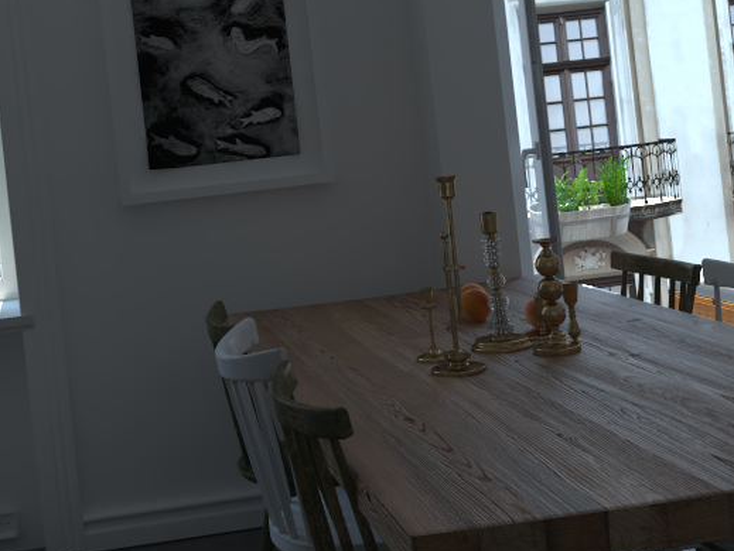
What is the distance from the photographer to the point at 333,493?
2.03m

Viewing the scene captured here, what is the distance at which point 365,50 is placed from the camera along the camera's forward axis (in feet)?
13.2

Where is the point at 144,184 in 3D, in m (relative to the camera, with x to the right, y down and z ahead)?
(-0.70, -0.29, 3.91)

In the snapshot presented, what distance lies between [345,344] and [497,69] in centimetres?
124

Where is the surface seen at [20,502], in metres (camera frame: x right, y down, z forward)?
(-1.12, 0.73, 4.03)

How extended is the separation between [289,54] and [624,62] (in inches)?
380

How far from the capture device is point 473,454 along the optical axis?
2.02m

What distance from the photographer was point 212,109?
393 centimetres

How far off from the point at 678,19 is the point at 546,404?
1152 centimetres

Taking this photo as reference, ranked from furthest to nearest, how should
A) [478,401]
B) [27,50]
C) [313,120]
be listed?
1. [313,120]
2. [27,50]
3. [478,401]

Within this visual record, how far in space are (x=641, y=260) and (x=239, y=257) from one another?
1.27 meters

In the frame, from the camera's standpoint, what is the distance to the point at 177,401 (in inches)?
157

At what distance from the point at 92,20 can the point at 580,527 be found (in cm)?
266

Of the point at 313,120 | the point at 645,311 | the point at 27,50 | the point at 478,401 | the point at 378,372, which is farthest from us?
the point at 313,120

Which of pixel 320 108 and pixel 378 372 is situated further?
pixel 320 108

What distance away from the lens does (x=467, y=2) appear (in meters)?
3.88

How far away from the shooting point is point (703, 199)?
13.3 meters

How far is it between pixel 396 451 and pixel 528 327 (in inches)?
44.0

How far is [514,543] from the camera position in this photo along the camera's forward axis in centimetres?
168

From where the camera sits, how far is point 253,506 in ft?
13.4

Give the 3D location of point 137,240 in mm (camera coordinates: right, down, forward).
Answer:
(-727, -108, 3922)

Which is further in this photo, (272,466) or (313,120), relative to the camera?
(313,120)

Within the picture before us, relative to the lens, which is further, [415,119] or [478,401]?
[415,119]
